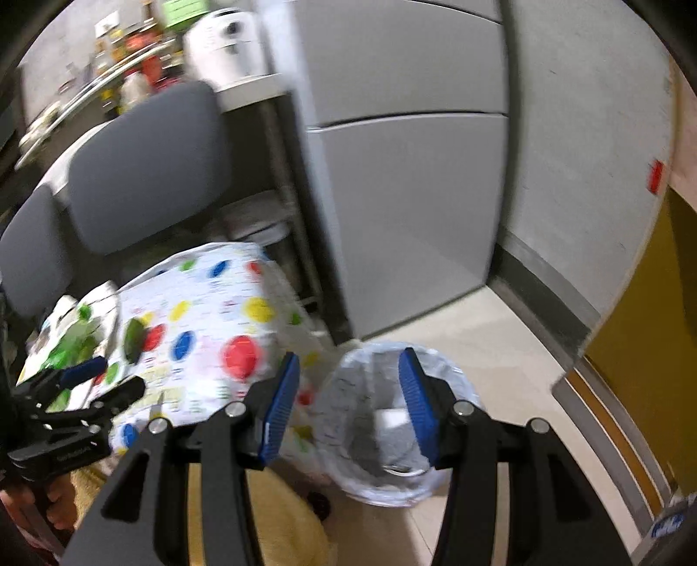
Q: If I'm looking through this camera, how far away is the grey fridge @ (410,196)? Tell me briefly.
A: Estimated at 55.4 cm.
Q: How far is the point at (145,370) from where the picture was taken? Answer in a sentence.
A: It's roughly 25.9 cm from the lens.
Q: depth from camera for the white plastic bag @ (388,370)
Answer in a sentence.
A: It's roughly 48.6 cm from the lens.
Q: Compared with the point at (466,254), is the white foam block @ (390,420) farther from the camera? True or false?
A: false
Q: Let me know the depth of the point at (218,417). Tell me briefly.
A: Around 7.0 cm.
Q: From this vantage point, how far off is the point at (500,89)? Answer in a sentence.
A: It's 42.8 cm away.
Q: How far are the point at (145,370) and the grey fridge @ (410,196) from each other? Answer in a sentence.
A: They're about 58.1 cm apart.
